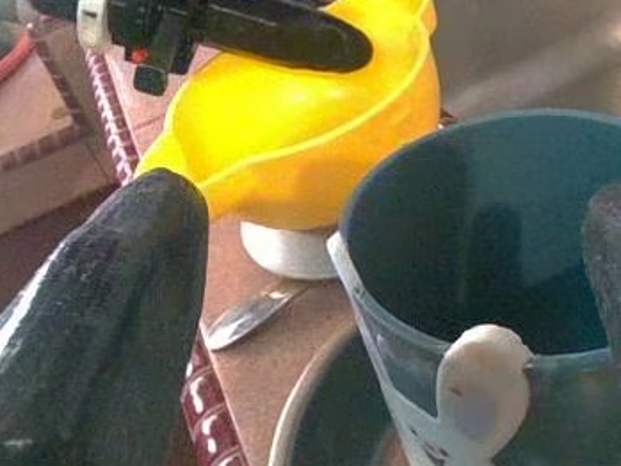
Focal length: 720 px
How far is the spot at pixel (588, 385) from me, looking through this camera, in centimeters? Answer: 12.2 centimeters
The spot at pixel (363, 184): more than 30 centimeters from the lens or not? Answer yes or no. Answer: no
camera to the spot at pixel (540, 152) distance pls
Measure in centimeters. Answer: 18.6 centimeters
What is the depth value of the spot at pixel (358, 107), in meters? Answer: 0.308 meters
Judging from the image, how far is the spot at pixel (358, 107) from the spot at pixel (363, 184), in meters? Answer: 0.135 meters
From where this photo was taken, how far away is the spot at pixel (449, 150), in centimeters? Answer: 18.8 centimeters
